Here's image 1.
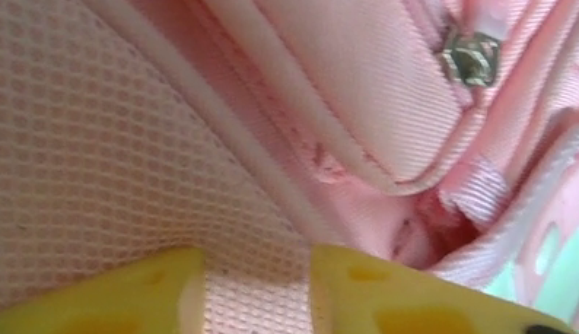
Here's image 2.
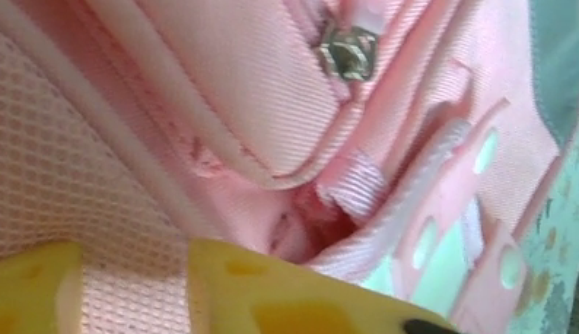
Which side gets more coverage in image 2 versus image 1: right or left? right
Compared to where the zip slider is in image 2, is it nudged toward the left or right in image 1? right
